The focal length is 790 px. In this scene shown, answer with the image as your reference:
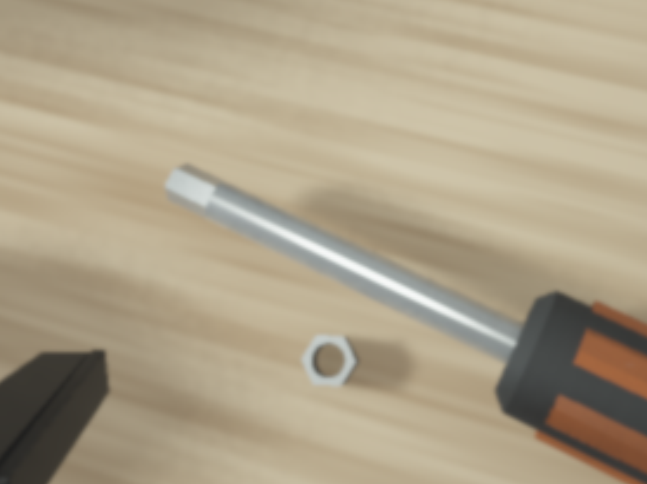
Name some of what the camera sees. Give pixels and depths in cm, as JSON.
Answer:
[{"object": "screwdriver", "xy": [553, 371], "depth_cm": 13.3}, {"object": "nut", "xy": [315, 367], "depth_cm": 16.5}]

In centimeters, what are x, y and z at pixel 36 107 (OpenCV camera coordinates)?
(-6.5, -3.1, 19.0)

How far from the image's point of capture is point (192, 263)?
0.176 metres

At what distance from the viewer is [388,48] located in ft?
0.567

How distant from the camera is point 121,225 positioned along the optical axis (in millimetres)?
181

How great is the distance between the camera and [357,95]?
17.3 centimetres

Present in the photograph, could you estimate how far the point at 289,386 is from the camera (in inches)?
6.63

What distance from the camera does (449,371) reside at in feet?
0.530

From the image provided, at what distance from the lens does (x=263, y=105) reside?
178 mm

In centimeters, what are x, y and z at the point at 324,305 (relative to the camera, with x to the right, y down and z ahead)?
(0.0, 1.3, 16.9)

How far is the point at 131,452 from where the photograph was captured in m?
0.174
